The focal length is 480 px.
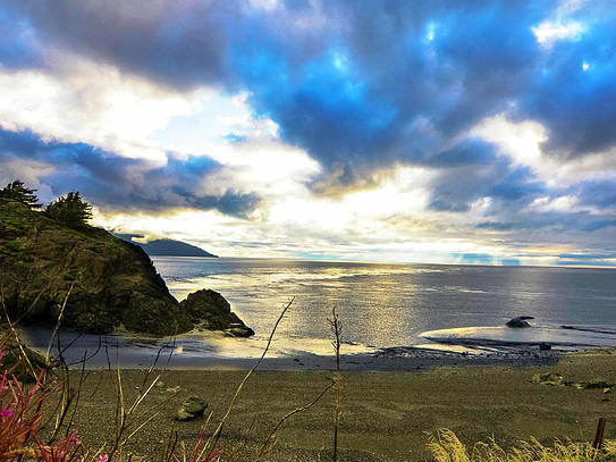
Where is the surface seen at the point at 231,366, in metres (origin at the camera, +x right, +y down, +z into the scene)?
(-3.29, 6.01, 20.87)

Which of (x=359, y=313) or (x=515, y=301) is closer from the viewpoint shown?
(x=359, y=313)

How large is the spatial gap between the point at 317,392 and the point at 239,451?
6.46 meters

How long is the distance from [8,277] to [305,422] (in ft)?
60.6

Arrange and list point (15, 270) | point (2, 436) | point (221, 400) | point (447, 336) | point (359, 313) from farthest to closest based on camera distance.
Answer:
point (359, 313), point (447, 336), point (15, 270), point (221, 400), point (2, 436)

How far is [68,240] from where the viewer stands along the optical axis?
28.0 meters

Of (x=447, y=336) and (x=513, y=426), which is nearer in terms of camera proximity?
(x=513, y=426)

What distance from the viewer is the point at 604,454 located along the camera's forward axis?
678cm

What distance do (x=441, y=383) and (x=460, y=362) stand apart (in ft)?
22.8

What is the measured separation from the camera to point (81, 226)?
3241cm

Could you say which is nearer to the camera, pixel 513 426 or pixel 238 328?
pixel 513 426

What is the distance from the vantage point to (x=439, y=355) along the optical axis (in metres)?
26.7

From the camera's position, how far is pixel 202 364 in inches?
820

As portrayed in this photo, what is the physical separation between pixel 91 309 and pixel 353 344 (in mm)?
15407

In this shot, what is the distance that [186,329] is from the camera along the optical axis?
93.7 ft

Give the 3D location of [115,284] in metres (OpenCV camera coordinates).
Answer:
(-10.78, 3.12, 27.40)

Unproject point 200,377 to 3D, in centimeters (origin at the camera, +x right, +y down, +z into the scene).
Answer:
(-398, 553, 1776)

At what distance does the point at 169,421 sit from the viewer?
11820mm

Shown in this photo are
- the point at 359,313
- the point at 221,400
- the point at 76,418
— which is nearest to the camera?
the point at 76,418

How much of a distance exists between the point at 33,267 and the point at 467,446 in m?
23.4

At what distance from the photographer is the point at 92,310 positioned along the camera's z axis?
25.5 m

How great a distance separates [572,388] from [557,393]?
1.29 metres

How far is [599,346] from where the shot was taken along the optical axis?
104 ft
